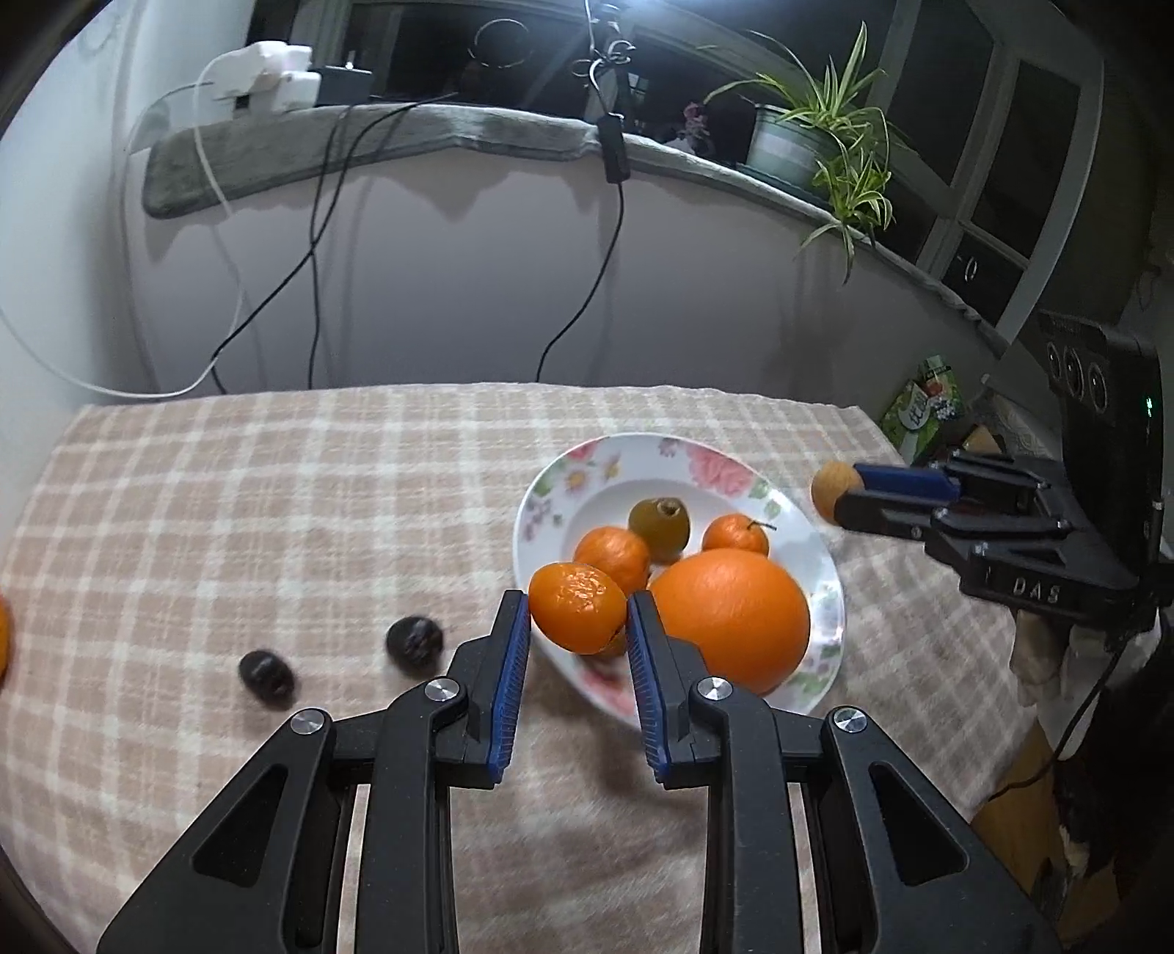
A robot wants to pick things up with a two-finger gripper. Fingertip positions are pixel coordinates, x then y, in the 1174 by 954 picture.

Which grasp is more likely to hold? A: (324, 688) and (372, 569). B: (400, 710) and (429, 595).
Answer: B

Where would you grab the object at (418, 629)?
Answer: [[363, 658], [470, 641]]

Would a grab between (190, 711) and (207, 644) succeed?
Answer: No

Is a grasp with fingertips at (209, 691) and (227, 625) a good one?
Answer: No

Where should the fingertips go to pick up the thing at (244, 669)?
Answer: [[241, 714], [302, 645]]

